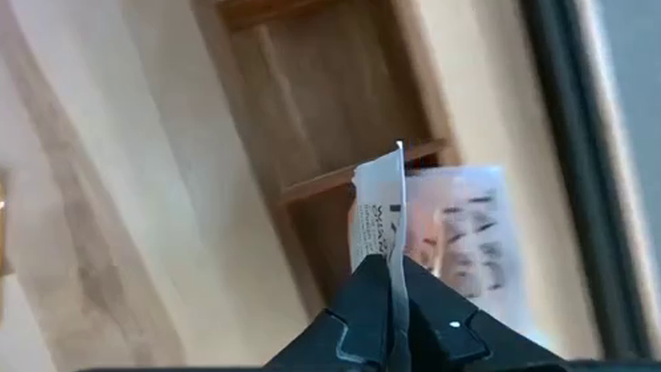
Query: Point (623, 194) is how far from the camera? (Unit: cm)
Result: 21.3
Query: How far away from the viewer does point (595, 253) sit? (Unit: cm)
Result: 21.8
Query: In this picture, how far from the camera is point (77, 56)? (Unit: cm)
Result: 20.5
